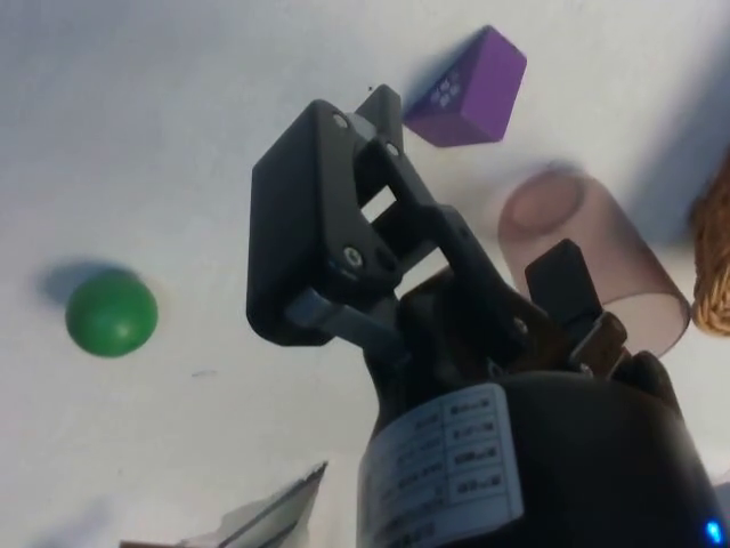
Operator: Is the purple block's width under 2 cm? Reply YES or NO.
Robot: NO
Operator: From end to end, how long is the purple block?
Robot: 5.8 cm
